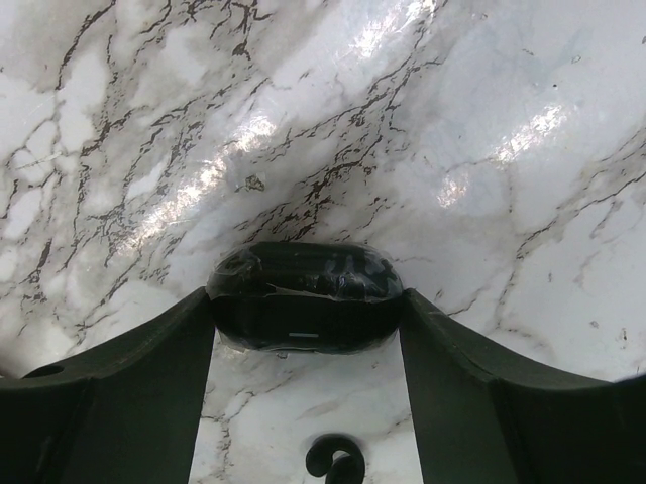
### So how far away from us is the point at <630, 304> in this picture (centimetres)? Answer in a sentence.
From the lens, the point at <630, 304> is about 15.3 cm away.

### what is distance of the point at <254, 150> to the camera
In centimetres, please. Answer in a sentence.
Along the camera's viewing axis, the point at <254, 150> is 13.6 cm out.

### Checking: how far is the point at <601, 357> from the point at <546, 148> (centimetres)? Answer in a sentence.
The vector from the point at <601, 357> to the point at <546, 148> has a length of 9.2 cm.

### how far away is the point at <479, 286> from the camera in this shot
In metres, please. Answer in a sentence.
In camera coordinates, the point at <479, 286> has a depth of 0.151 m.

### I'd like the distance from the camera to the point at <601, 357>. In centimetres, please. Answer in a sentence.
Relative to the camera, the point at <601, 357> sits at a depth of 16.1 cm.

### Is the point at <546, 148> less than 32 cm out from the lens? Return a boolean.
True

